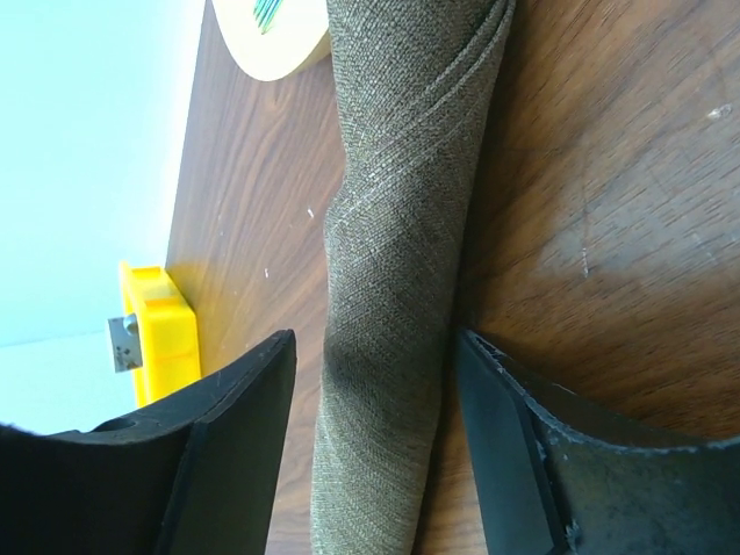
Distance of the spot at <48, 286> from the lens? about 69.8 centimetres
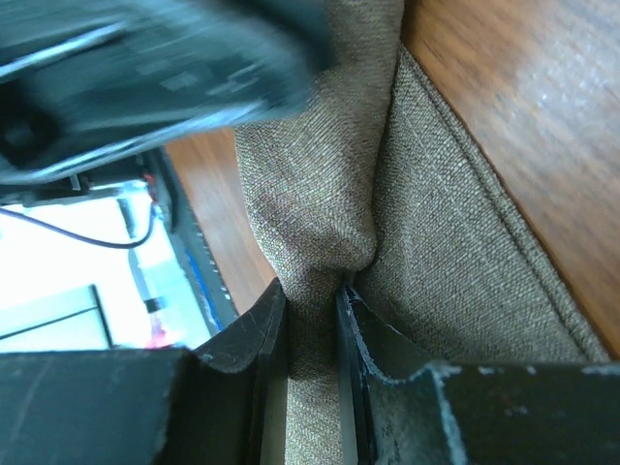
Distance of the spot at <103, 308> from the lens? about 215.5 centimetres
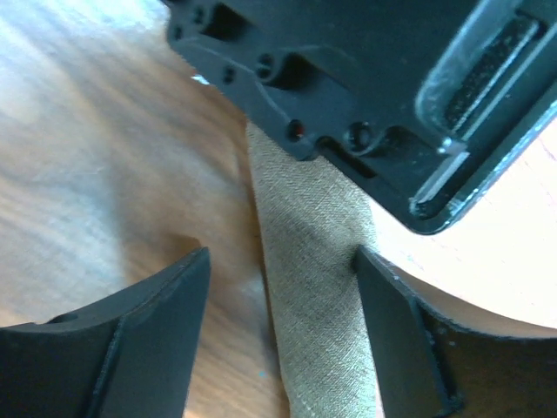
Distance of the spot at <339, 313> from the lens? about 15.3 centimetres
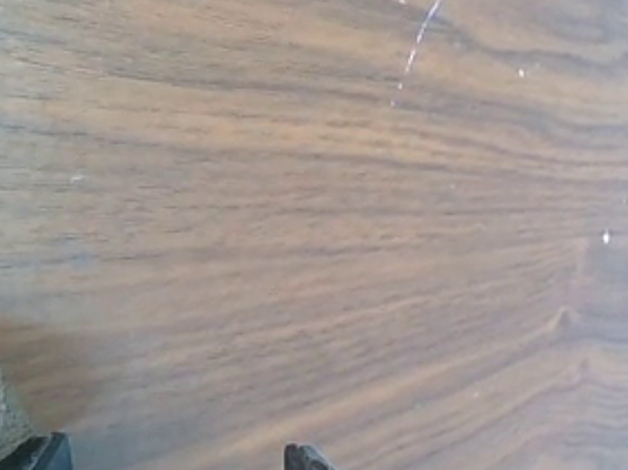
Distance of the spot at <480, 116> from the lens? about 26.2 centimetres
